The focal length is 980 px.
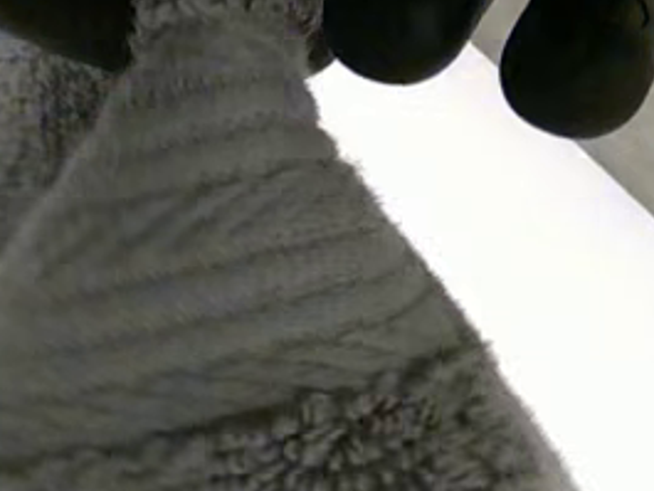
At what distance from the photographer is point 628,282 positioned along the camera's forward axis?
25.87 inches

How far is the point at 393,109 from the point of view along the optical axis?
661 millimetres

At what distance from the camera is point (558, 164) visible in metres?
0.72

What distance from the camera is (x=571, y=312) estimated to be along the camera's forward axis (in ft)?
1.99

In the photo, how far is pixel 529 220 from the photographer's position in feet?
2.13

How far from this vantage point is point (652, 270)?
2.250ft

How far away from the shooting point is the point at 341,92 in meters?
0.64

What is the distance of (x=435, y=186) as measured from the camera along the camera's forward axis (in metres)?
0.62

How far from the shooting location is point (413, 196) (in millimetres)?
601
